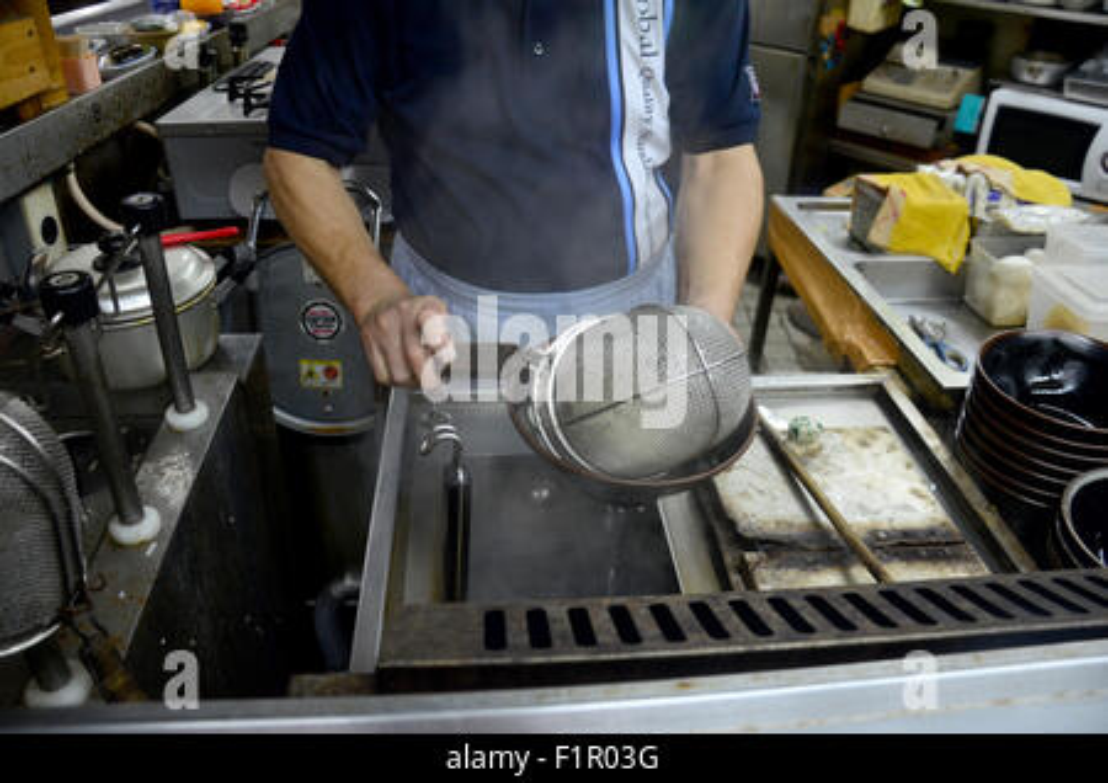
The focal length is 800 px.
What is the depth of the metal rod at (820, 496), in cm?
113.0
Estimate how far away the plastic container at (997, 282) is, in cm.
185.4
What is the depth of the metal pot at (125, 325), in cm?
132.6
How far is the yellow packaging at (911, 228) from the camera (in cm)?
197.7
